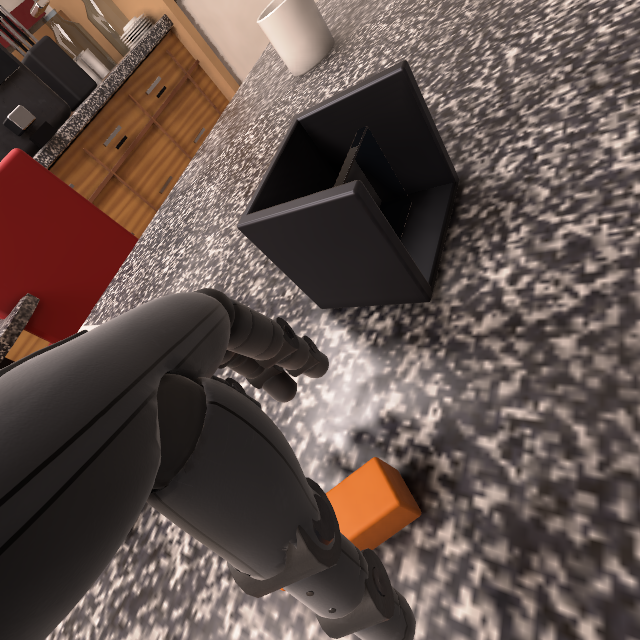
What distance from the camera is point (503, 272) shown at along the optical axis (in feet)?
0.742

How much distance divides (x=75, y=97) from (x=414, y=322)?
2.782m

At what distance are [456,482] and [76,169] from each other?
8.238ft

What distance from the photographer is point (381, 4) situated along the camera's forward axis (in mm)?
613

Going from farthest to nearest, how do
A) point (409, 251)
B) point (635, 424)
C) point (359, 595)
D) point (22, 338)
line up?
point (22, 338)
point (409, 251)
point (635, 424)
point (359, 595)

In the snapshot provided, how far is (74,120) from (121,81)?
0.403 m

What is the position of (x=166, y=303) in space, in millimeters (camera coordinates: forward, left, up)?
(109, 43, 5)

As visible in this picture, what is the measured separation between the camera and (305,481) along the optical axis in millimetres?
101

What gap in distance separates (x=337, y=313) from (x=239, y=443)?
20.9 centimetres

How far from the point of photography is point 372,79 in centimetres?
24.0

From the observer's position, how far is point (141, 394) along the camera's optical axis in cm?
7.4

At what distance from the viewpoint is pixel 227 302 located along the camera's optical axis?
13.9cm

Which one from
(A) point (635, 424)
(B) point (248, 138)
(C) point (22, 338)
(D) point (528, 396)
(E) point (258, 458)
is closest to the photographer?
(E) point (258, 458)

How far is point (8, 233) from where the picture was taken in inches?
44.86

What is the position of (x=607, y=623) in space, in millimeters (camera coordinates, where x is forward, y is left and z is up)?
(131, -96, -101)

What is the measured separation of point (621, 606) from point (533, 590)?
26 mm

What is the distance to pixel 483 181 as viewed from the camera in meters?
0.275

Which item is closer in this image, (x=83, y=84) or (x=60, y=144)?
(x=60, y=144)

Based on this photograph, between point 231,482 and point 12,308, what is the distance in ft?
4.517

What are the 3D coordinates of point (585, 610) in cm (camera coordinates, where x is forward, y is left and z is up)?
(13.5, -9.2, -10.0)

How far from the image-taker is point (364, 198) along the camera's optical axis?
18.9 cm

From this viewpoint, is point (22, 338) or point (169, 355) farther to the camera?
point (22, 338)

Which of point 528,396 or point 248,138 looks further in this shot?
point 248,138
